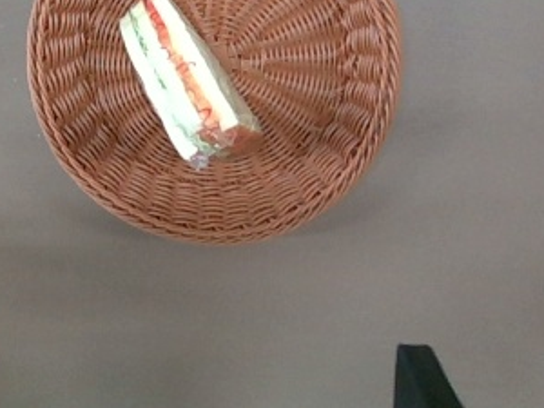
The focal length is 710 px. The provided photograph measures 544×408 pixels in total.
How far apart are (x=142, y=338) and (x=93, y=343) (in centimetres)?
4.7

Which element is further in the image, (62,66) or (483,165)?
(483,165)

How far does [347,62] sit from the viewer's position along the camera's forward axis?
578mm

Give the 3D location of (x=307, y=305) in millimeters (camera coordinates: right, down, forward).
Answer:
(32, 93, 669)

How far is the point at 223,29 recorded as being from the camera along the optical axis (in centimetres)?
57.0

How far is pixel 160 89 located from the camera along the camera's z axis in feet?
1.655

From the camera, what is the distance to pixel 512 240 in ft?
2.133

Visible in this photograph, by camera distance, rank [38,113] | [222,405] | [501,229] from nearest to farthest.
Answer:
1. [38,113]
2. [501,229]
3. [222,405]

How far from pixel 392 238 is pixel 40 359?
1.158 feet

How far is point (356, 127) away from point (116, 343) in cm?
30.9

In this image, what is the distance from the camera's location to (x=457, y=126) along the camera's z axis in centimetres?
61.4

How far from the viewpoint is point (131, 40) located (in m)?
0.536

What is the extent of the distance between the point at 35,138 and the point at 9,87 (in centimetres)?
4.9

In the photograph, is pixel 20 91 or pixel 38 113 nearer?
pixel 38 113

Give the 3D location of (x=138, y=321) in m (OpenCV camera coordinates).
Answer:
(-0.126, 0.110, 0.672)

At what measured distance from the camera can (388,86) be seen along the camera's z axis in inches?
21.50

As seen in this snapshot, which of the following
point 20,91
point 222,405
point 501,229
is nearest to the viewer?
point 20,91

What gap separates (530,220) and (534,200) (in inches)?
0.74

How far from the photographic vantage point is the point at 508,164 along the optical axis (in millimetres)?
626

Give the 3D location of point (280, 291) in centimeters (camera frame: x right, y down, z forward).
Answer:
(0.7, 7.9, 66.4)

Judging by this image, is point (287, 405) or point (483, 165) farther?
point (287, 405)

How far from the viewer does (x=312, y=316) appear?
0.672 meters

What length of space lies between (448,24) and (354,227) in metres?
0.196
